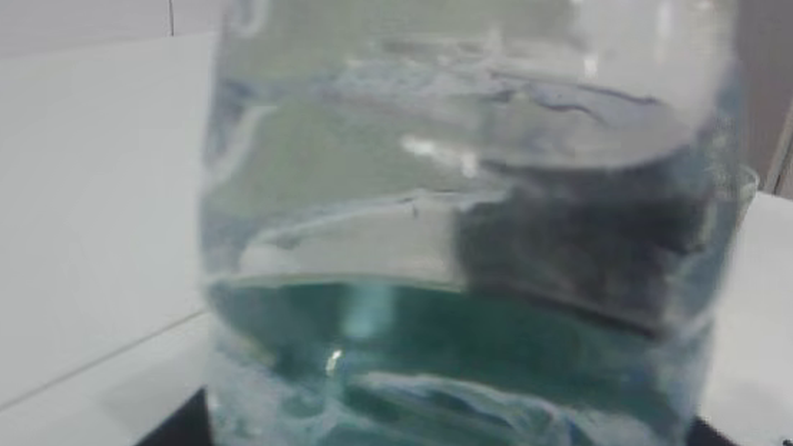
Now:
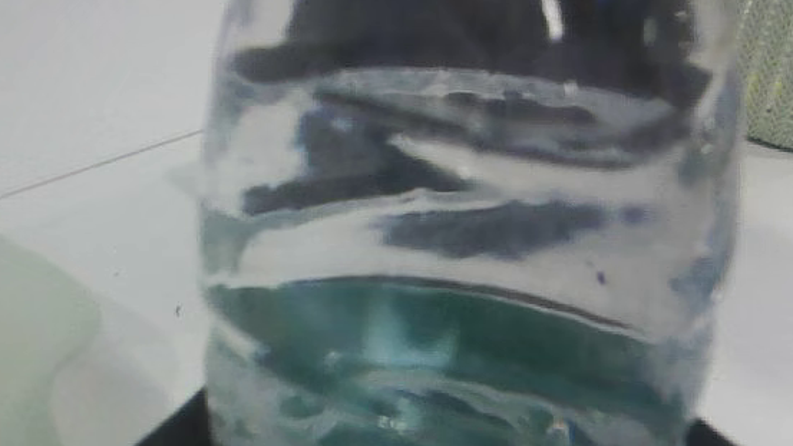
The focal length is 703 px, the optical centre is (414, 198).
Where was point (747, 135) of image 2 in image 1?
hidden
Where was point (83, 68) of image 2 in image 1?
[12, 297]
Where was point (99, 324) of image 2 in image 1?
out of view
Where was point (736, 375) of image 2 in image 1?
out of view
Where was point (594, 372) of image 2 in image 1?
on the gripper
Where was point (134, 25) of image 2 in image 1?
[57, 241]
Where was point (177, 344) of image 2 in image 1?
out of view
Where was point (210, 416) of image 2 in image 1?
on the gripper
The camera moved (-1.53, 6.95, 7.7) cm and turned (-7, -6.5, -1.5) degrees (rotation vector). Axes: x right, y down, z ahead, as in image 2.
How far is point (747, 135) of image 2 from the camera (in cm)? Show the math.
In image 1: hidden, so can't triangulate
Estimated depth ≈ 35.9 cm
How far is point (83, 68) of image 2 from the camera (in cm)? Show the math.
In image 1: (12, 297)
Lens distortion: small
Without the rotation = (12, 297) rotated by (7, 6.5, 1.5) degrees = (113, 199)
Disparity in y = 199 − 68 = 131 px
Pixels from centre = 199 − 198 = 1 px
Depth = (focal length × move down − pixels from centre × move ahead) / disparity = (703 × 6.95 − 1 × 7.7) / 131 = (4885.85 − 7.7) / 131 = 4878.15 / 131 = 37.2 cm
